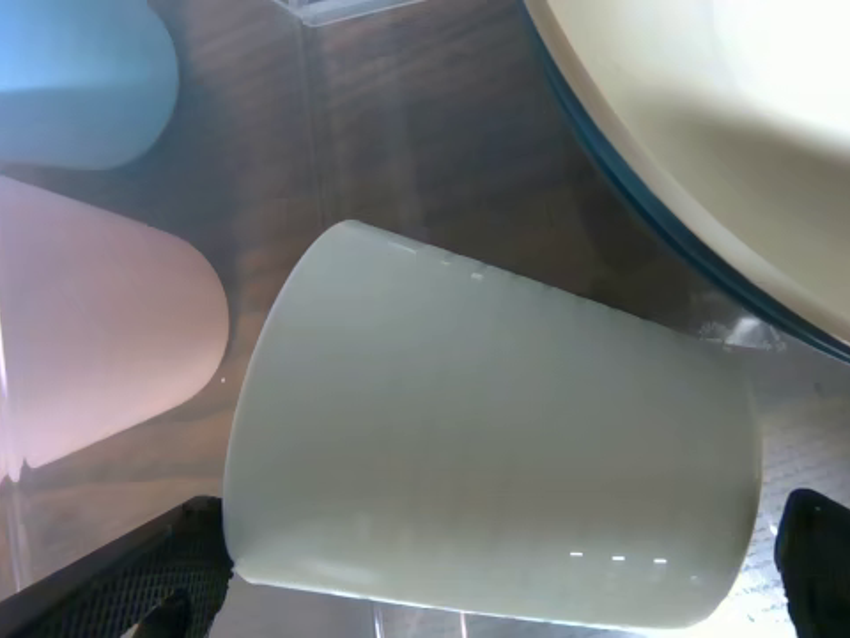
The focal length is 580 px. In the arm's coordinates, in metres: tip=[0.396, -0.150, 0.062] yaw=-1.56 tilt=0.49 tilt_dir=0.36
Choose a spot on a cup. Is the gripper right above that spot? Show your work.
Cup: at (493, 452)
Spot straight below the gripper: (487, 524)
Error right in the image: about 0.002 m
Error up in the image: about 0.015 m
Image right, in the arm's axes = (cos(yaw), sin(yaw)) = (cos(-1.56), sin(-1.56)) = (0.011, -1.000)
Image up, in the arm's axes = (-sin(yaw), cos(yaw)) = (1.000, 0.011)
Move = error right * image right + error up * image up = 0.002 * (0.011, -1.000) + 0.015 * (1.000, 0.011) = (0.015, -0.002) m
Target = tip + move = (0.396, -0.150) + (0.015, -0.002) = (0.411, -0.152) m
Length of the move = sqrt(0.015^2 + (-0.002)^2) = 0.015 m
Lined up (within 0.02 m)? 0.015 < 0.02, so yes
